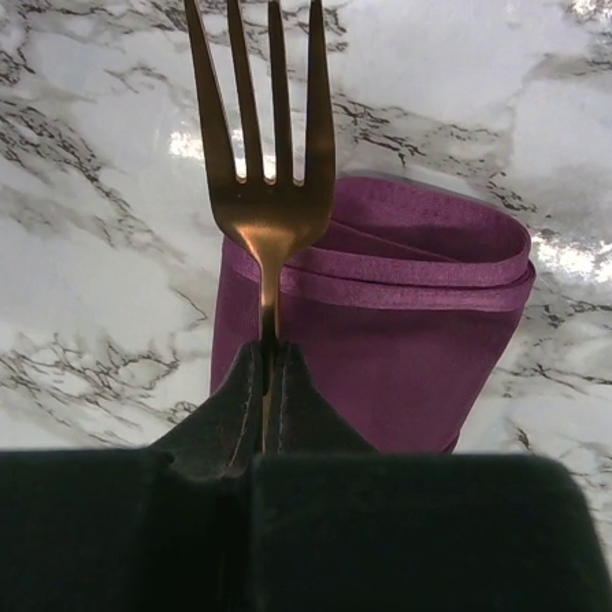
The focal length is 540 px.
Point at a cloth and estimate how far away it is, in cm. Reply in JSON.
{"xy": [404, 303], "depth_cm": 15.1}
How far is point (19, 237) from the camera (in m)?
0.201
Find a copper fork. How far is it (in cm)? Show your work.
Pixel: (275, 215)
Endpoints: (216, 222), (330, 208)
Size in pixels = sqrt((330 - 216)**2 + (222 - 208)**2) = 115 px
Physical size ~ 2.5 cm
Distance = focal length * physical size / size in pixels = 540 * 2.5 / 115 = 11.7 cm
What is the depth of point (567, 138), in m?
0.140
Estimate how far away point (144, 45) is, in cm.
15.5
